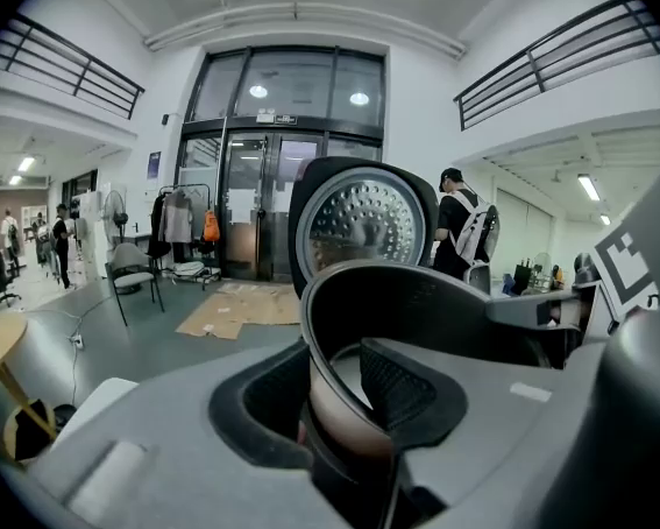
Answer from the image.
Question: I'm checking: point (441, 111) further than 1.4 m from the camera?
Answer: yes

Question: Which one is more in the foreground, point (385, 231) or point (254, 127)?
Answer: point (385, 231)

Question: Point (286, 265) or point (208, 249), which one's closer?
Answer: point (208, 249)

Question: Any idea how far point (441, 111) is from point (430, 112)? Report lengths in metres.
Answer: 0.26

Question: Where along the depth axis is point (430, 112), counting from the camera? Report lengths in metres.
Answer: 2.04

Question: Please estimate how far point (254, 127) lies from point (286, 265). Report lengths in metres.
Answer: 2.29

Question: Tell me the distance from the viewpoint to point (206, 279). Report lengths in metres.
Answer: 2.37

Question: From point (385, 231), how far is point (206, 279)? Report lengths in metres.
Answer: 2.88

